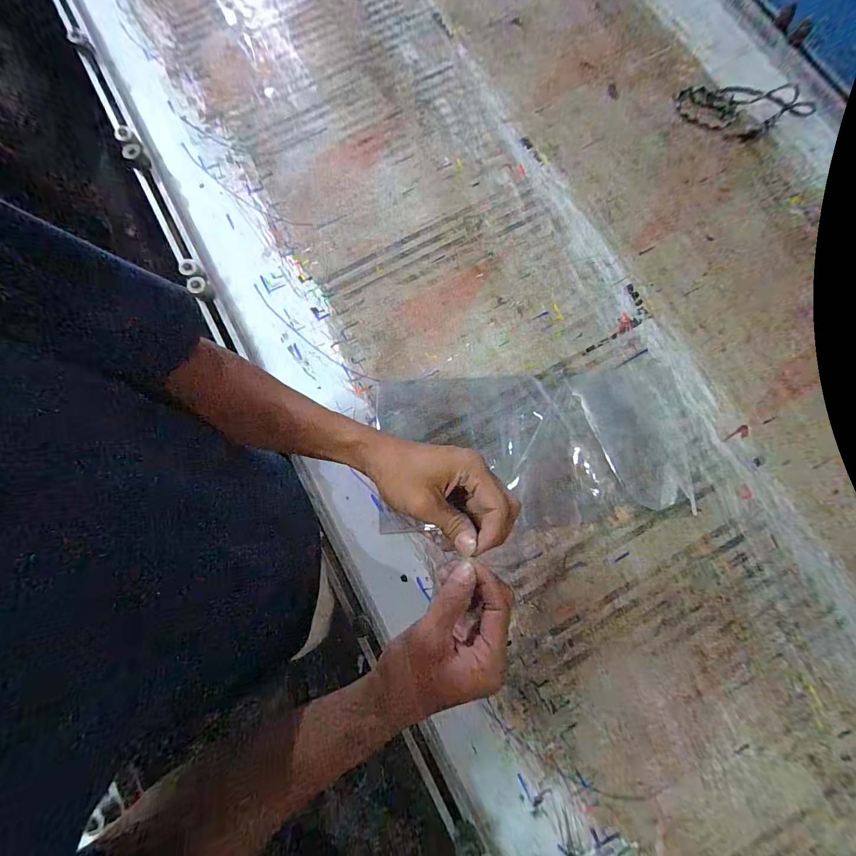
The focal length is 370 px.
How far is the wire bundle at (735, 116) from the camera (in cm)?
70.2
